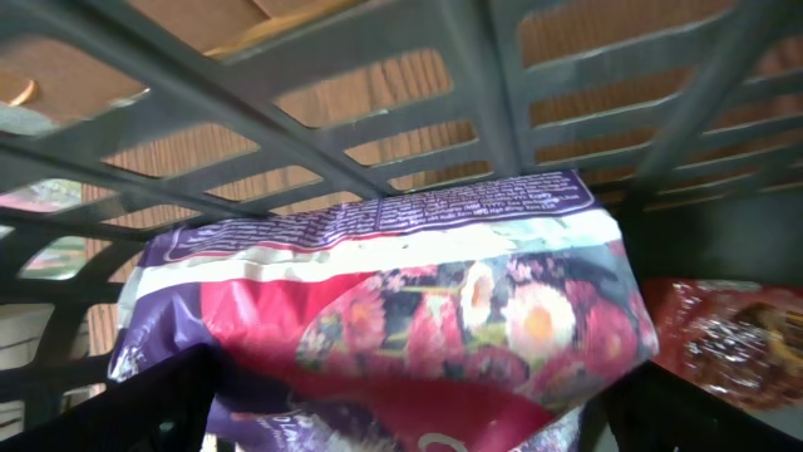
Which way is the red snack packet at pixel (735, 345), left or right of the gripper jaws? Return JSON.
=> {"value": "right"}
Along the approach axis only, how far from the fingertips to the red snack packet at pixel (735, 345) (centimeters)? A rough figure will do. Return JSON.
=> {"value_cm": 3}
